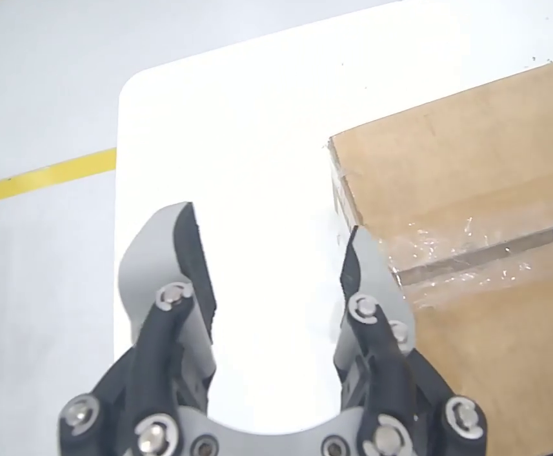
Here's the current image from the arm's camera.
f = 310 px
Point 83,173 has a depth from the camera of 1253 mm.
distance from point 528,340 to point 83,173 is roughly 1465 mm
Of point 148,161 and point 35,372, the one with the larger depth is point 35,372.
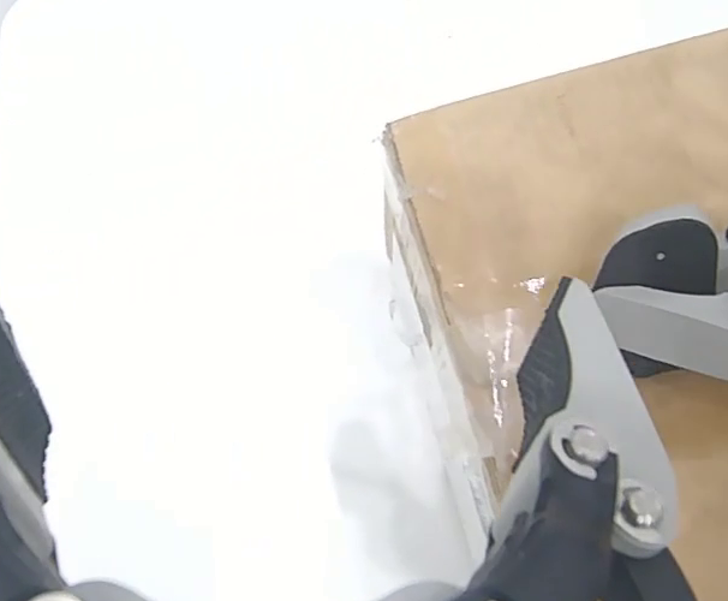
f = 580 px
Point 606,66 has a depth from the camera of 259 mm.
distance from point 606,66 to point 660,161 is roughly 49 mm
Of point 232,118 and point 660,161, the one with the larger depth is point 232,118.
